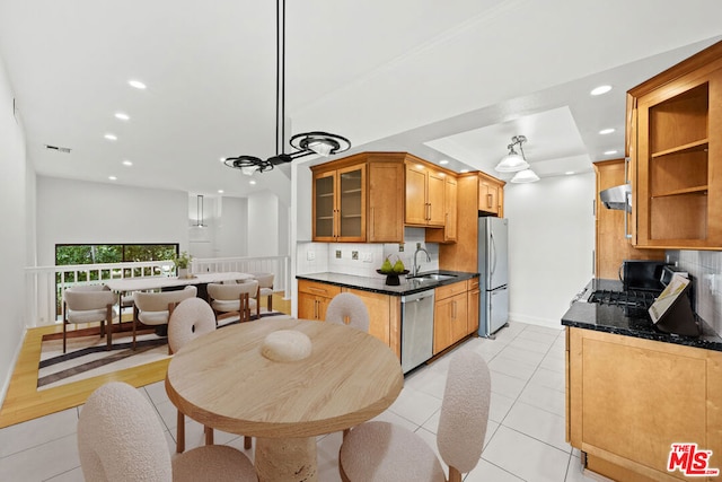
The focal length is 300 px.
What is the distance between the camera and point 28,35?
1.96 m

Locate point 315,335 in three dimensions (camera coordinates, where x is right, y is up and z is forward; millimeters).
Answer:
(-268, -557, 1782)

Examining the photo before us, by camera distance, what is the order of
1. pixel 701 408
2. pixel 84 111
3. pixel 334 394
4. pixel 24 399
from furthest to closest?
pixel 84 111, pixel 24 399, pixel 701 408, pixel 334 394

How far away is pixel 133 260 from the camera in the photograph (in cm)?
755

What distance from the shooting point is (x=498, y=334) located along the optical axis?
415 centimetres

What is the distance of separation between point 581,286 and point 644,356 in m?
3.05

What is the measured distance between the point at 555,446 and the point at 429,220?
2310mm

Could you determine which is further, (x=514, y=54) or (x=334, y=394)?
(x=514, y=54)

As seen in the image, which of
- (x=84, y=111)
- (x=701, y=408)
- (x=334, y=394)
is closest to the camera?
(x=334, y=394)

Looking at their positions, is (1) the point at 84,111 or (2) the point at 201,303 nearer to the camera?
(2) the point at 201,303

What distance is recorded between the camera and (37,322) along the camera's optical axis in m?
4.15

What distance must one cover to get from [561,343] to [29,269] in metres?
6.95

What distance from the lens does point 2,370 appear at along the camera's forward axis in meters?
2.46

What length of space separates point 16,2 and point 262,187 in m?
5.80

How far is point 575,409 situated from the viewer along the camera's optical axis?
69.1 inches

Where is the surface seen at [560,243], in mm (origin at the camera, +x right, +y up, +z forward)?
(2843, -32, 4332)

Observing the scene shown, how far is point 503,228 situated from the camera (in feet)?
14.1

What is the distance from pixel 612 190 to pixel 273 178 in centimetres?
498

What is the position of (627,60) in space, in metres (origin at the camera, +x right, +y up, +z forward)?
(1.30, 0.88, 1.48)

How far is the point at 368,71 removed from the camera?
2.39 meters

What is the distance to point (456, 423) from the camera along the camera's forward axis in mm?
992

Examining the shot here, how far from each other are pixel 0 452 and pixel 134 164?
178 inches

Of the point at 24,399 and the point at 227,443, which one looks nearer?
the point at 227,443
